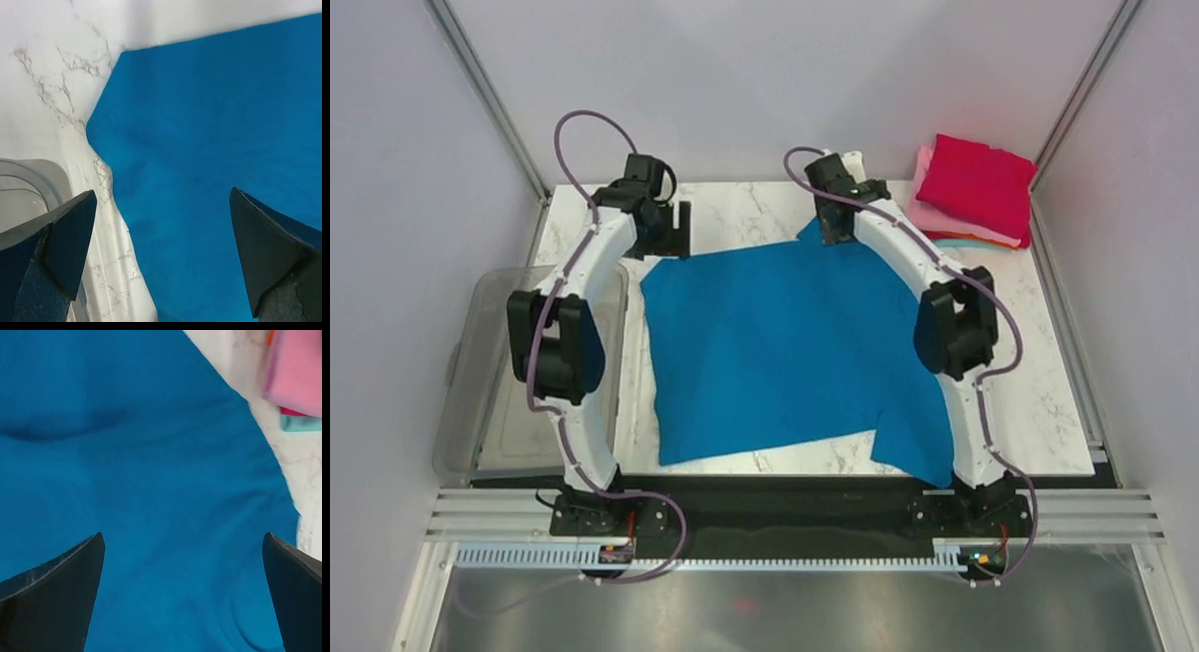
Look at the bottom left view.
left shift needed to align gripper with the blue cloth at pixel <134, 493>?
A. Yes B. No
A.
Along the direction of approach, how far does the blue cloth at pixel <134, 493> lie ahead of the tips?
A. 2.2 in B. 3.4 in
B.
